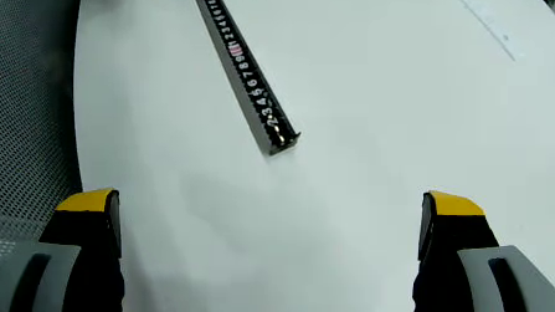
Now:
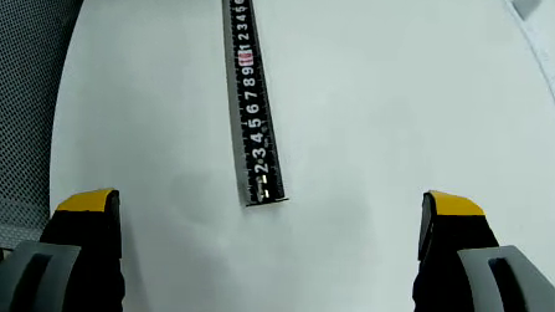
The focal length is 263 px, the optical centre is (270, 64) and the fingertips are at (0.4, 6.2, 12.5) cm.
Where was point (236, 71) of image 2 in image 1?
[232, 61]
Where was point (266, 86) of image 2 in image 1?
[258, 66]
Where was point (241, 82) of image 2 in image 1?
[238, 68]
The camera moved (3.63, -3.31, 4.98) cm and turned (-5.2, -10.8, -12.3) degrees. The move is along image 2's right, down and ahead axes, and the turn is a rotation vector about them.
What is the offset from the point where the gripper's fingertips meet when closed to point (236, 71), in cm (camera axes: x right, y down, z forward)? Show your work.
Match in image 1: (232, 61)
Lens distortion: small
Without the rotation = (232, 61) rotated by (5.2, 10.8, 12.3) degrees = (285, 35)
Disparity in x = 285 - 236 = 49 px
Pixels from centre = 285 - 270 = 15 px
Depth = (focal length × move right - pixels from centre × move ahead) / disparity = (263 × 3.63 - 15 × 4.98) / 49 = (954.69 - 74.7) / 49 = 879.99 / 49 = 18.0 cm
Right of the camera = (x - centre x) × depth / focal length = (236 - 270) × 18.0 / 263 = -2.3 cm
Down from the camera = (y - centre y) × depth / focal length = (71 - 64) × 18.0 / 263 = 0.5 cm
Offset = (right, down, depth) - fingertips = (-2.3, 0.5, 18.0) - (0.4, 6.2, 12.5) = (-2.7, -5.7, 5.5) cm
Between the fingers? no
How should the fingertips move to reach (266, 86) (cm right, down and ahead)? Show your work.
Match in image 1: (258, 66)
Lens distortion: small
Without the rotation = (258, 66) rotated by (5.2, 10.8, 12.3) degrees = (310, 45)
Disparity in x = 310 - 266 = 44 px
Pixels from centre = 310 - 270 = 40 px
Depth = (focal length × move right - pixels from centre × move ahead) / disparity = (263 × 3.63 - 40 × 4.98) / 44 = (954.69 - 199.2) / 44 = 755.49 / 44 = 17.2 cm
Right of the camera = (x - centre x) × depth / focal length = (266 - 270) × 17.2 / 263 = -0.3 cm
Down from the camera = (y - centre y) × depth / focal length = (86 - 64) × 17.2 / 263 = 1.4 cm
Offset = (right, down, depth) - fingertips = (-0.3, 1.4, 17.2) - (0.4, 6.2, 12.5) = (-0.7, -4.8, 4.7) cm
Between the fingers? no
